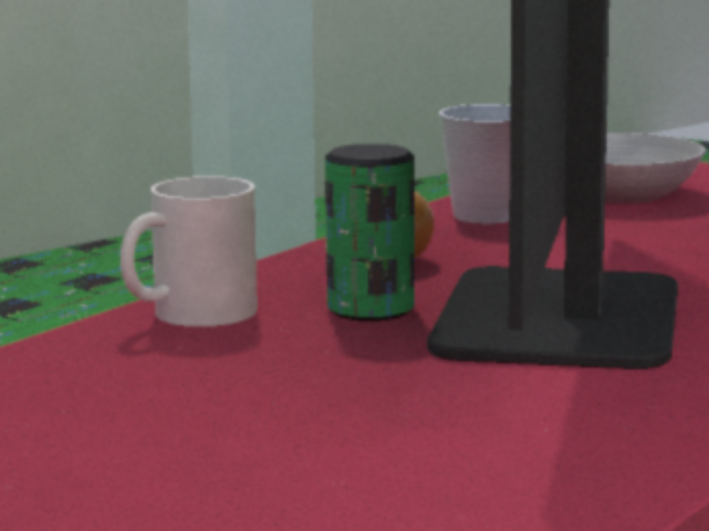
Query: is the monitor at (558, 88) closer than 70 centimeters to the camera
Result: no
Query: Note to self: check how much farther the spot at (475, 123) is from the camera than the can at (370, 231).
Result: The spot at (475, 123) is farther by 28 centimeters.
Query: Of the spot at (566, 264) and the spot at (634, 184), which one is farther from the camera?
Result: Farther: the spot at (634, 184)
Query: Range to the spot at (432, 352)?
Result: 126 centimeters or so.
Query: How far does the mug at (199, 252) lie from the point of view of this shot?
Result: Somewhere near 132 centimeters.
